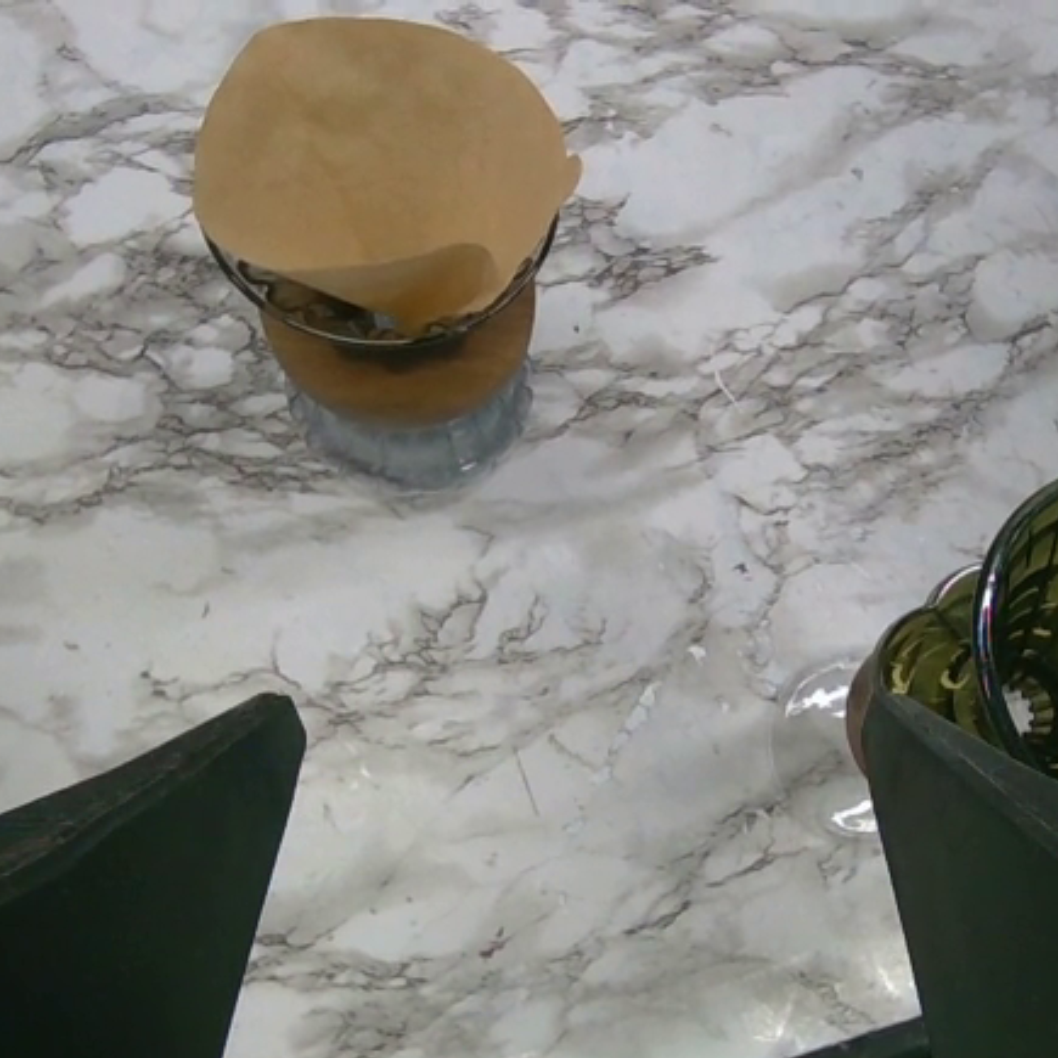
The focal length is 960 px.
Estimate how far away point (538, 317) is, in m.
0.47
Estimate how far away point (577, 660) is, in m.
0.43
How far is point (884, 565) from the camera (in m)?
0.46
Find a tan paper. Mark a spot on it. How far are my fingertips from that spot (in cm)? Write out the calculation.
Where the fingertips would meet: pixel (582, 716), depth ≈ 14.9 cm
Tan paper: pixel (383, 164), depth ≈ 31.5 cm
Forward = object depth - fingertip depth = 31.5 - 14.9 = 16.6 cm
Right of the fingertips ≈ -7.4 cm
Down from the fingertips ≈ -16.2 cm
Distance = sqrt(forward^2 + right^2 + down^2) = sqrt(16.6^2 + (-7.4)^2 + (-16.2)^2) = 24.3 cm
